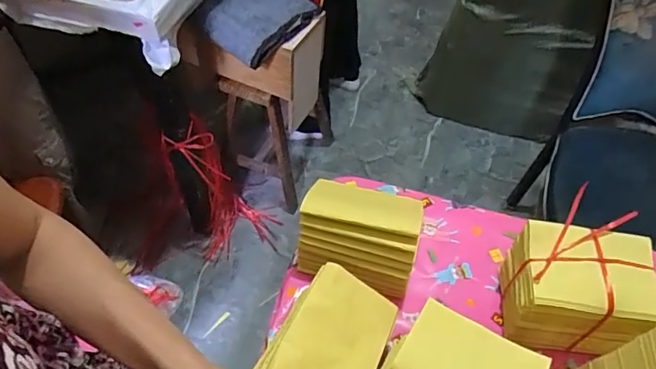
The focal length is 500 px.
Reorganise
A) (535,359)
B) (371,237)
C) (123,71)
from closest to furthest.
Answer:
(535,359) < (371,237) < (123,71)

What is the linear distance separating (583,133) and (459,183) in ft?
1.671

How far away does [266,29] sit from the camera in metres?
1.245

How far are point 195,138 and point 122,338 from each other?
0.932 meters

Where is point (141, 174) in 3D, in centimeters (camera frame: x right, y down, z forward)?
(-65.3, -3.2, 175.8)

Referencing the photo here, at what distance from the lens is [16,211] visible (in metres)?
0.376

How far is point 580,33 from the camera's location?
1.456 metres

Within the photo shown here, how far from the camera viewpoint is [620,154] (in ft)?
4.360

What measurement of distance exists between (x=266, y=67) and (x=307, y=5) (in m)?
0.191

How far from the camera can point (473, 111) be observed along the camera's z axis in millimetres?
1894

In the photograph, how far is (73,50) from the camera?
5.622ft

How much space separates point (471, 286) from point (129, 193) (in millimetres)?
1377

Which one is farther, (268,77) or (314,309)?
(268,77)

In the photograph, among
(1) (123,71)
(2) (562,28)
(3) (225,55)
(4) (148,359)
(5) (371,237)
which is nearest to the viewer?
(4) (148,359)

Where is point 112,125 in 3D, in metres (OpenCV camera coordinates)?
(-0.749, -0.201, 1.745)

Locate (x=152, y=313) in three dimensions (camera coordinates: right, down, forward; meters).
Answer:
(-0.139, 0.103, 0.393)

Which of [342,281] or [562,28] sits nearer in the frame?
[342,281]

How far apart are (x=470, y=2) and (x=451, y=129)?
46.9 centimetres

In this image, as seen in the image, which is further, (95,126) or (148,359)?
(95,126)

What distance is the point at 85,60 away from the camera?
5.625 feet

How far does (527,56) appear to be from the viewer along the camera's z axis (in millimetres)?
1628

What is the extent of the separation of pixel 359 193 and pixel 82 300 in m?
0.407

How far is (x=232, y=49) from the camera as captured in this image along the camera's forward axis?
1.230 metres
